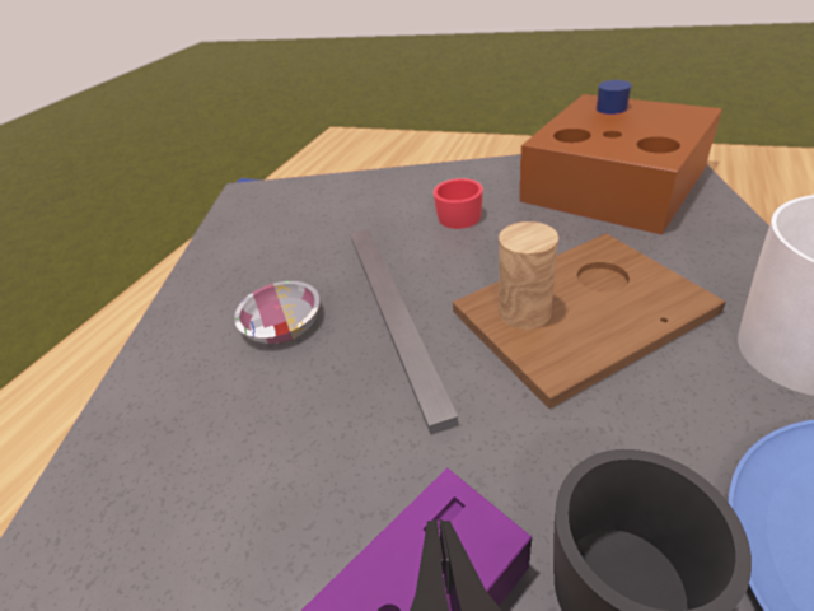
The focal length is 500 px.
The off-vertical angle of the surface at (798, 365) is 5°.
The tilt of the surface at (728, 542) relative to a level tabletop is 87°.
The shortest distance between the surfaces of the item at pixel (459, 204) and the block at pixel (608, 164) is 1.4 in.
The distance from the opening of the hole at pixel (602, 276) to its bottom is 0.2 in.
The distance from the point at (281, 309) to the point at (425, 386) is 5.0 in.
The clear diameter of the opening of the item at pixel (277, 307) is 2.0 in.
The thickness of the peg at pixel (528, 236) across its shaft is 1.2 in.
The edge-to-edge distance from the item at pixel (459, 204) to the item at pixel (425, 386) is 2.2 in.
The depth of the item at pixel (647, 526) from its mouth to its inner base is 1.9 in.
